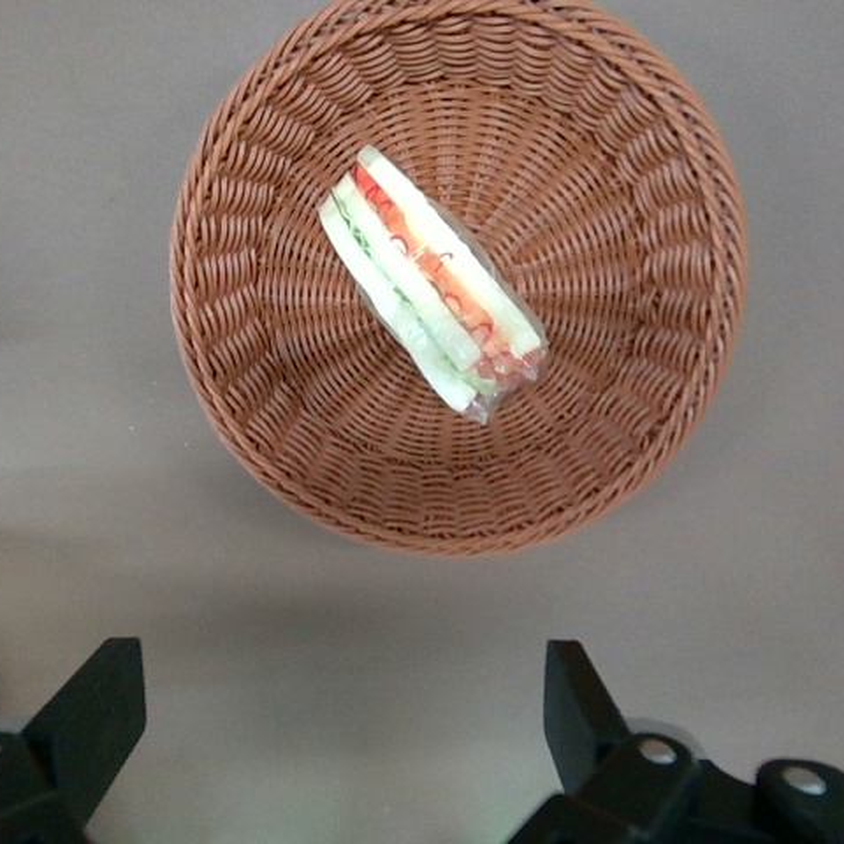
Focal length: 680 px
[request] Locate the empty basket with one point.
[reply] Empty basket not found
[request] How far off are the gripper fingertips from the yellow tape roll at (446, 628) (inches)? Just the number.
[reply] Not in frame
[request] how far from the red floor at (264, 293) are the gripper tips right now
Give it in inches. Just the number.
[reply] No red floor visible
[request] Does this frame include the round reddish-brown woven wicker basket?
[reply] Yes
